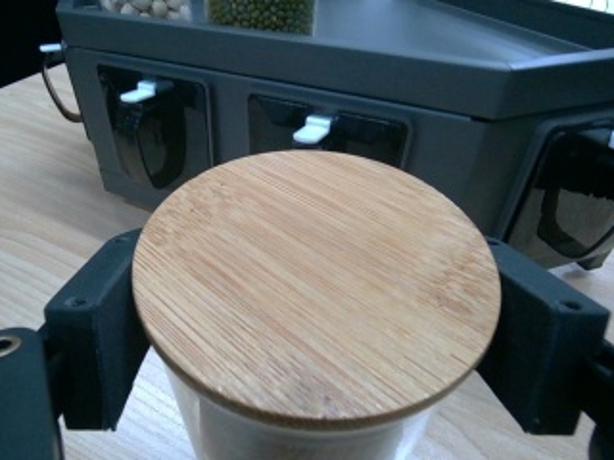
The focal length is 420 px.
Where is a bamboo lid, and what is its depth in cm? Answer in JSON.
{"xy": [317, 284], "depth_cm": 6.1}
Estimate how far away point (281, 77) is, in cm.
20.4
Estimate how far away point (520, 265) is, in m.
0.08
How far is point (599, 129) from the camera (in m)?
0.18
